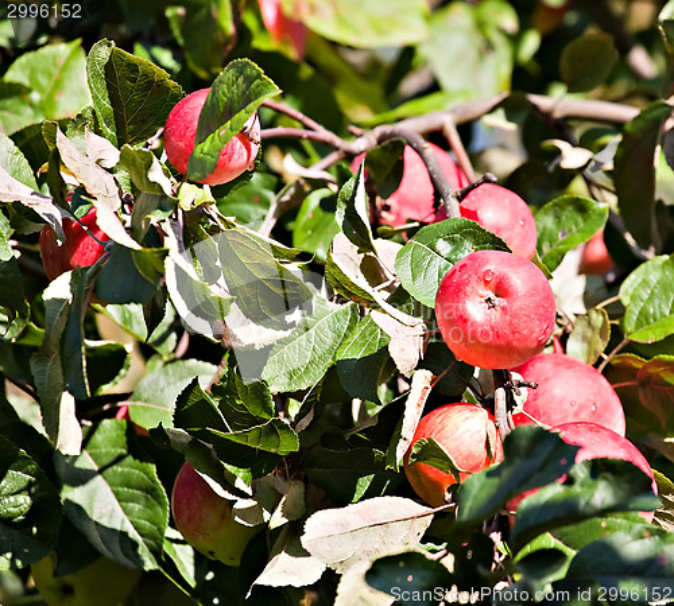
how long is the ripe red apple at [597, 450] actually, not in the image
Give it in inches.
2.4 in
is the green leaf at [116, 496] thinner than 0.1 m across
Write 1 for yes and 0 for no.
1
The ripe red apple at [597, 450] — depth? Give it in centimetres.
50.1 cm
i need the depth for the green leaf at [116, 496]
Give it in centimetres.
60.7 cm
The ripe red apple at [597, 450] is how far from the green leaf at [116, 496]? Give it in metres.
0.252 m
